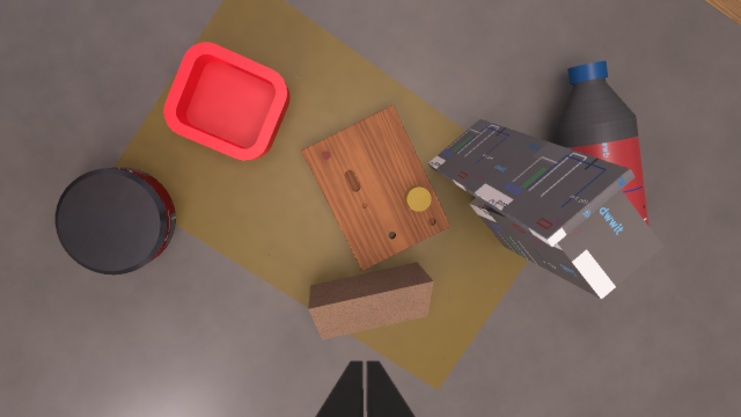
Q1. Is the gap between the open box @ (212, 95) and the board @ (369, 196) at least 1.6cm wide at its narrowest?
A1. yep

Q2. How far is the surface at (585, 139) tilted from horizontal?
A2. 42 deg

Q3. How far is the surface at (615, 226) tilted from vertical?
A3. 90 deg

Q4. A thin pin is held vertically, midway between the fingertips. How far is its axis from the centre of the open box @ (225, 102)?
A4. 13.3cm

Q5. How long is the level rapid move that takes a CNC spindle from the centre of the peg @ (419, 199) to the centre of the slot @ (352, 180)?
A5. 5.7cm

